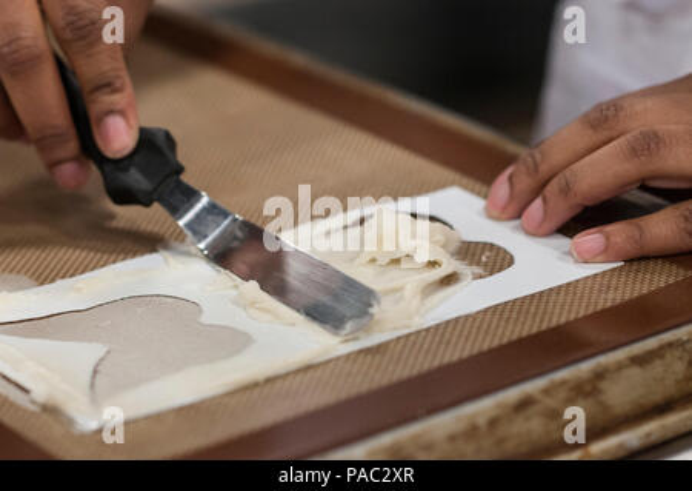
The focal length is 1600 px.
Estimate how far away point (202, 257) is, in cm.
52.9
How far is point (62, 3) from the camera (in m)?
0.54
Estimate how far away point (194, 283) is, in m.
0.51
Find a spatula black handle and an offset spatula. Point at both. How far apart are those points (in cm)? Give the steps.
Spatula black handle: at (129, 168), depth ≈ 53.8 cm
Offset spatula: at (223, 227), depth ≈ 53.0 cm
Offset in the image plane ≈ 3.8 cm
Depth offset = 53.8 - 53.0 = 0.8 cm
Distance = √(offset in the image plane² + depth offset²) = √(3.8² + 0.8²) = 3.9 cm
